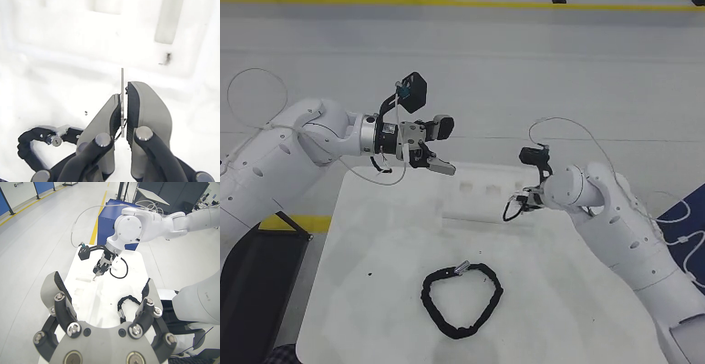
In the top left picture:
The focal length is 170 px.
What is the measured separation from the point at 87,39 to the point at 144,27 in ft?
0.259

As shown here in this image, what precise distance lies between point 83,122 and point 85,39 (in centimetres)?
16.2

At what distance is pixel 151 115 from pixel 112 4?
170mm

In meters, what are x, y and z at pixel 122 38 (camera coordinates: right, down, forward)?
(0.013, -0.069, 0.217)

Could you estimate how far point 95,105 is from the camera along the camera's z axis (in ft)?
0.992

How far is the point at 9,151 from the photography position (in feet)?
1.464

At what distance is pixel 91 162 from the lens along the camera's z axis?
0.078 meters

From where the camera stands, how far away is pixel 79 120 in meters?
0.328

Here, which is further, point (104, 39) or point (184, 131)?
point (184, 131)

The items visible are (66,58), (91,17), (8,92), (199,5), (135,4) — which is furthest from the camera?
(8,92)

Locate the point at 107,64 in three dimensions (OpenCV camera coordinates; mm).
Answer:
(-6, -36, 230)

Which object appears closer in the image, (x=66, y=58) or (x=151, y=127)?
(x=151, y=127)

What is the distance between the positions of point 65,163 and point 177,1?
0.196 m

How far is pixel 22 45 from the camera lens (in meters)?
0.265

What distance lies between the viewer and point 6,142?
0.438 m

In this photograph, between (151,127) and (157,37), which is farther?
(157,37)

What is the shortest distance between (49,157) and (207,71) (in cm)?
37.8

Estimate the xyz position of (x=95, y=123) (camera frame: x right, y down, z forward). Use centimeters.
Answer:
(-1.0, 1.9, 10.0)

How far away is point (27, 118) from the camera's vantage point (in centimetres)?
37.8

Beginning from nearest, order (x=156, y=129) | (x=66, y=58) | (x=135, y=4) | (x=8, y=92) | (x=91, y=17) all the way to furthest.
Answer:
1. (x=156, y=129)
2. (x=135, y=4)
3. (x=91, y=17)
4. (x=66, y=58)
5. (x=8, y=92)

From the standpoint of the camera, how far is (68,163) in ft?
0.251

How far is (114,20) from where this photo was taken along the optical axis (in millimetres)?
214
